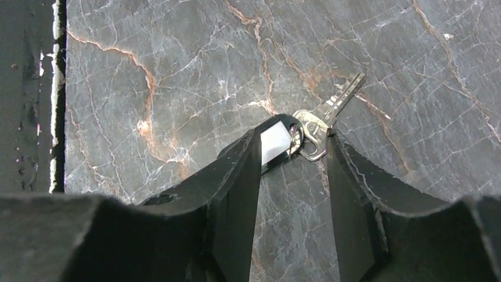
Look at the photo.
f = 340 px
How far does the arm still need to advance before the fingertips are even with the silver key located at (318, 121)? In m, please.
0.018 metres
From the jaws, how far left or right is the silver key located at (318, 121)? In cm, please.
right by 1.3 centimetres
